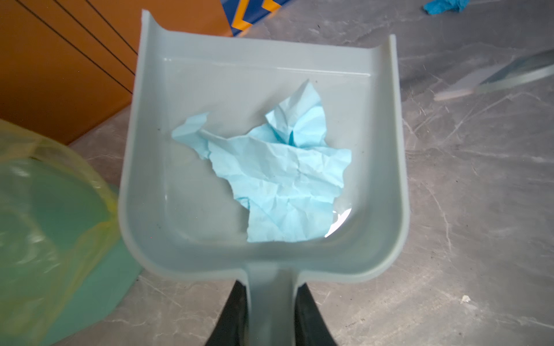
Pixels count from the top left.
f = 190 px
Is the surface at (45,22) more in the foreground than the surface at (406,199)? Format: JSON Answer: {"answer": false}
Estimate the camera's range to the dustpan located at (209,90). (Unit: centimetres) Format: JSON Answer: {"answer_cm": 10.8}
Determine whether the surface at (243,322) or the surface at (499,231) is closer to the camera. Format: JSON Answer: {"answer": "surface at (243,322)"}
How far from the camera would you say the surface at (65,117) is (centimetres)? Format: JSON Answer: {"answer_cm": 43.0}
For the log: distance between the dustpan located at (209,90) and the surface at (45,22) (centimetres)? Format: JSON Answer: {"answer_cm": 42.6}
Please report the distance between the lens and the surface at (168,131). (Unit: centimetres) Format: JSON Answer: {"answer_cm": 10.5}
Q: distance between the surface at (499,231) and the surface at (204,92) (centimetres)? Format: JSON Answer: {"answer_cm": 39.8}
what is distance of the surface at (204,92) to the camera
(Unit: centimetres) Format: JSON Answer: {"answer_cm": 10.8}
